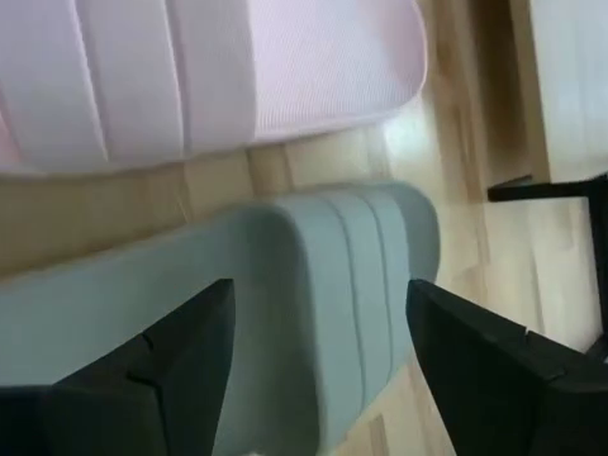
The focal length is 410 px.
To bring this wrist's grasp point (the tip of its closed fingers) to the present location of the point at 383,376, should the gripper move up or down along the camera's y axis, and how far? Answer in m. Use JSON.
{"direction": "down", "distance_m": 0.043}

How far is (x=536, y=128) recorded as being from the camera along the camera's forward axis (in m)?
0.288

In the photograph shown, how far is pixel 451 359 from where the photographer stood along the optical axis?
8.3 centimetres

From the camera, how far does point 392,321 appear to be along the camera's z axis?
17.6 centimetres

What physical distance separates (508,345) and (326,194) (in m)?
0.102

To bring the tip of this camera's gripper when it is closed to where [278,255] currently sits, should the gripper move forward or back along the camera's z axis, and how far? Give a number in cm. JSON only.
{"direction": "forward", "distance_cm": 3.4}

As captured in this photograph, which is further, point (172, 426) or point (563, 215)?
point (563, 215)

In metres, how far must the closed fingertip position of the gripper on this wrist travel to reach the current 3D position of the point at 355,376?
0.062

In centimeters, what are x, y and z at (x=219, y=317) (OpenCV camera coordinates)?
(-1.8, 1.9, 8.8)

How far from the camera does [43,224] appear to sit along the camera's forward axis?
0.477 ft

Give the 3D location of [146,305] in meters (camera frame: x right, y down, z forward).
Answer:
(-0.059, 0.029, 0.153)

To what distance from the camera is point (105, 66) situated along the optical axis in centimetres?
10.9

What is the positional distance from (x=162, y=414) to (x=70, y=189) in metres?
0.120

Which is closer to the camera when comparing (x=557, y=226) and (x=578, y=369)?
(x=578, y=369)

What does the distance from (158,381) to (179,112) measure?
8.5cm

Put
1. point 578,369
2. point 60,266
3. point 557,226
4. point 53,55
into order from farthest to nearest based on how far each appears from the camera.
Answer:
point 557,226
point 60,266
point 53,55
point 578,369

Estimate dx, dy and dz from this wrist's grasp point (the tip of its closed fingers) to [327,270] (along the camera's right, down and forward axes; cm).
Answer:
(0.1, -0.3, 3.6)

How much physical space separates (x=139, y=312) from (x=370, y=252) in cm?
9.1

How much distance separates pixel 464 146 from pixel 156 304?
0.248 meters

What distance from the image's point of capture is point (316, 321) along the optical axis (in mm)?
141

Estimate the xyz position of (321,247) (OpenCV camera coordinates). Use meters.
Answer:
(0.006, 0.007, 0.144)

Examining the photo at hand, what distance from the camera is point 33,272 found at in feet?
0.459

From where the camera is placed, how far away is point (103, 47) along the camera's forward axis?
0.108m

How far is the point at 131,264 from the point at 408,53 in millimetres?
172

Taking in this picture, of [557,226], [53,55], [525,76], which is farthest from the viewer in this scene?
[557,226]

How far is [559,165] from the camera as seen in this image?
0.296 metres

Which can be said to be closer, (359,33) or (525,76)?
(359,33)
